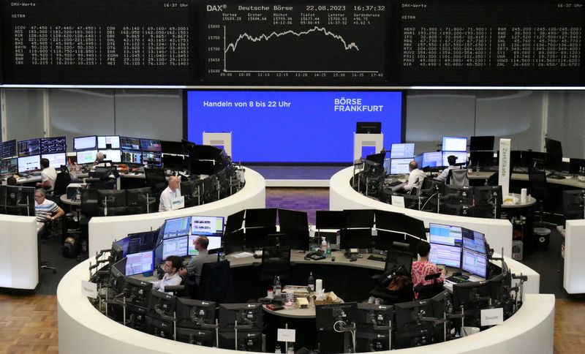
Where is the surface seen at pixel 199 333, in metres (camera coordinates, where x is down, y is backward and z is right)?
(1.28, -6.92, -0.76)

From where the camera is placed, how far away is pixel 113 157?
1552 cm

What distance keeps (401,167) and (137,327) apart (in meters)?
8.27

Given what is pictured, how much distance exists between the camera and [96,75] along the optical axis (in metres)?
16.4

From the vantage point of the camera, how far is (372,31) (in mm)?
16219

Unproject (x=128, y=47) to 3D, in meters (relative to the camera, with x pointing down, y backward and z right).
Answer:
(-2.48, -16.22, -3.16)

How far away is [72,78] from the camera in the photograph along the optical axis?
1644 cm

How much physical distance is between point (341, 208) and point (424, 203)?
1178mm

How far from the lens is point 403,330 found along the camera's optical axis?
6.96m

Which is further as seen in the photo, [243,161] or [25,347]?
[243,161]

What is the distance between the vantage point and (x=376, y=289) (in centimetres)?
856

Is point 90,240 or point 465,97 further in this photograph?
point 465,97

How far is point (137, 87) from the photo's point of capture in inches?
645

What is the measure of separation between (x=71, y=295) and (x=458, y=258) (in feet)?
13.2

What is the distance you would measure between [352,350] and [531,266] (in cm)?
569

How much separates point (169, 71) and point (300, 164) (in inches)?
138

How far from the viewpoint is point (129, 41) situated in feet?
53.2

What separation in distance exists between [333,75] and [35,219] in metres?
7.65

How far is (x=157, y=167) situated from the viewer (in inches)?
598

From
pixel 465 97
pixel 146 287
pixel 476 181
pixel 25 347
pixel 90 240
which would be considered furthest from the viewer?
pixel 465 97

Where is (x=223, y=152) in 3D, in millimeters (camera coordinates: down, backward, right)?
(-405, -13930, -1141)

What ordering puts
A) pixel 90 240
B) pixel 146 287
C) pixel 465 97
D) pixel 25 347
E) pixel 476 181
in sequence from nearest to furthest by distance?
pixel 146 287 < pixel 25 347 < pixel 90 240 < pixel 476 181 < pixel 465 97

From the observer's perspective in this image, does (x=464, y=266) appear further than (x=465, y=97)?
No
